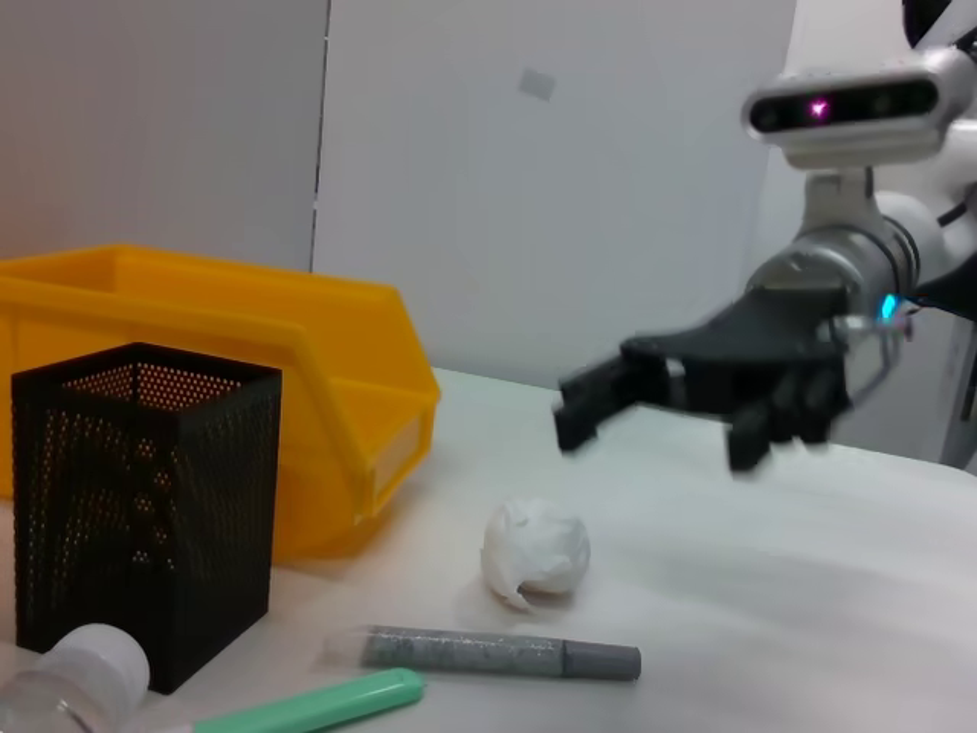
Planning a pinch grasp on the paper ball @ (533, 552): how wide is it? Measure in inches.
2.0in
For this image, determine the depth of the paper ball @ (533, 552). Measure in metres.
0.426m
